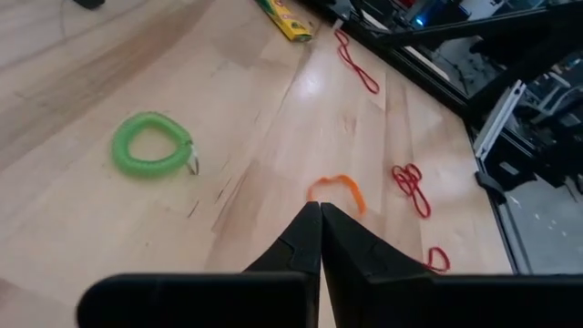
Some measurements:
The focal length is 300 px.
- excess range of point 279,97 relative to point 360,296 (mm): 246
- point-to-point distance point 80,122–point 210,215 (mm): 100
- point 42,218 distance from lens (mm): 146
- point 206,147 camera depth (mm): 223
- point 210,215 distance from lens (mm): 193
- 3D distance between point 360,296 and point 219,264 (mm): 135
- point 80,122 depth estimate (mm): 184
